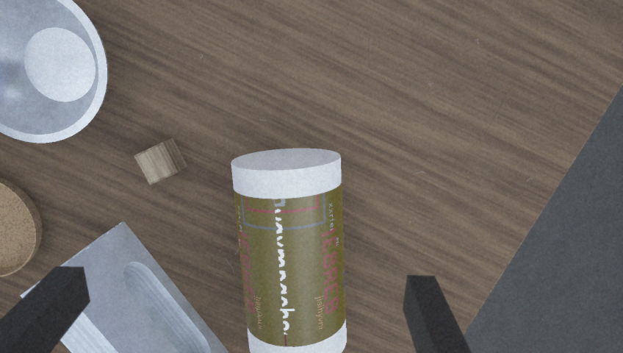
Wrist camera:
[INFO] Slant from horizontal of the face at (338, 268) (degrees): 62°
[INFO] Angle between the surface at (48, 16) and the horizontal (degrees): 55°
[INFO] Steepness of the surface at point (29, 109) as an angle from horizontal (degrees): 57°
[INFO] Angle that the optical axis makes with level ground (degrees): 76°
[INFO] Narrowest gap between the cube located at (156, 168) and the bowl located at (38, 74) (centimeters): 3.0 centimeters
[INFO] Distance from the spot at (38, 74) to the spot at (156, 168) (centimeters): 9.5 centimeters
